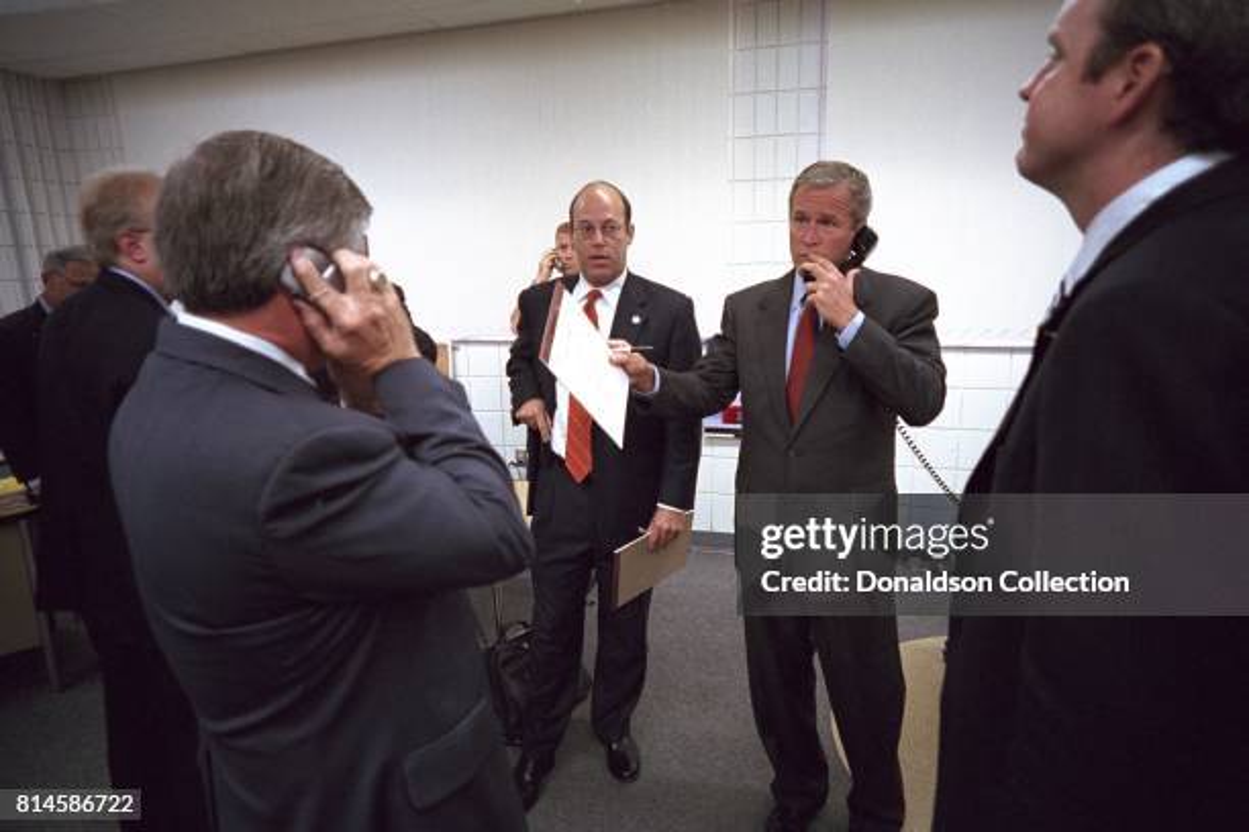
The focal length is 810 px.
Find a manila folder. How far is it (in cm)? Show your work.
Location: (647, 563)
Edge pixels: (613, 590), (692, 531)
Size in the image = sqrt((692 - 613)^2 + (590 - 531)^2) = 99 px
Real size: about 26.4 cm
Depth = focal length * real size / size in the image = 810 * 26.4 / 99 = 216.0 cm
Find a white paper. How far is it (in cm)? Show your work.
Location: (588, 370)
Edge pixels: (564, 290), (623, 449)
Size in the image = sqrt((623 - 564)^2 + (449 - 290)^2) = 170 px
Real size: about 41.5 cm
Depth = focal length * real size / size in the image = 810 * 41.5 / 170 = 197.7 cm
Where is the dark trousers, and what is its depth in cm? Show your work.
Location: (568, 622)
Edge pixels: (562, 470), (601, 741)
Size in the image = sqrt((601 - 562)^2 + (741 - 470)^2) = 274 px
Real size: about 79.0 cm
Depth = focal length * real size / size in the image = 810 * 79.0 / 274 = 233.5 cm
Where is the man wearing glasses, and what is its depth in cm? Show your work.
Location: (594, 488)
Edge pixels: (527, 806), (613, 188)
Size in the image = sqrt((613 - 527)^2 + (806 - 188)^2) = 624 px
Real size: about 178.6 cm
Depth = focal length * real size / size in the image = 810 * 178.6 / 624 = 231.8 cm
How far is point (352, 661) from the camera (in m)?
1.135
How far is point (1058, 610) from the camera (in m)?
1.011
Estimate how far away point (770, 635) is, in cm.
202.0
